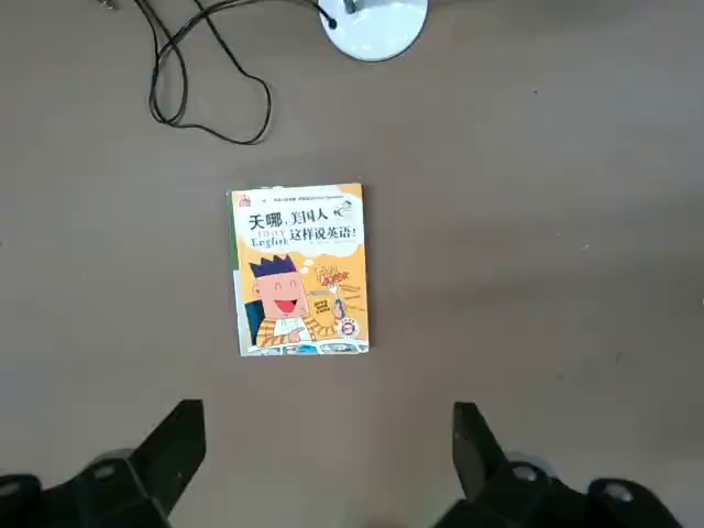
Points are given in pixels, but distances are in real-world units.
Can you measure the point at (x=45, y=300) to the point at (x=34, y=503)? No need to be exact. Somewhere around 67 centimeters.
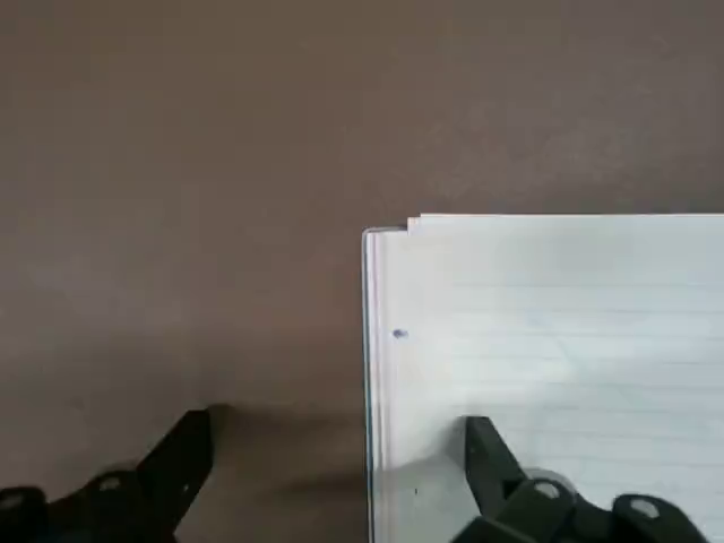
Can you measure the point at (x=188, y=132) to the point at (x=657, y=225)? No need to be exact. Somewhere around 16 centimeters.
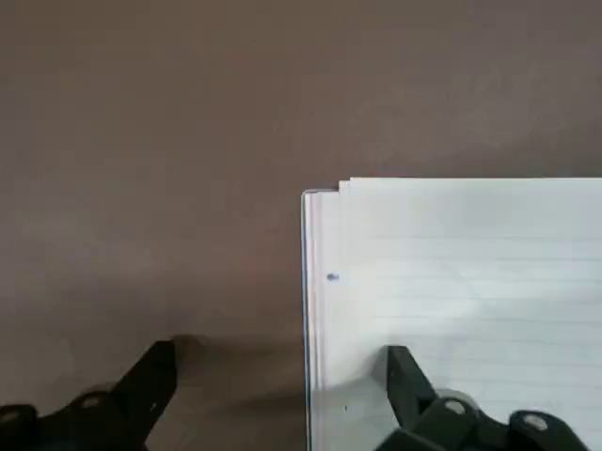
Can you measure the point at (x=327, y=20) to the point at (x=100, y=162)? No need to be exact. Somewhere around 11 centimeters.
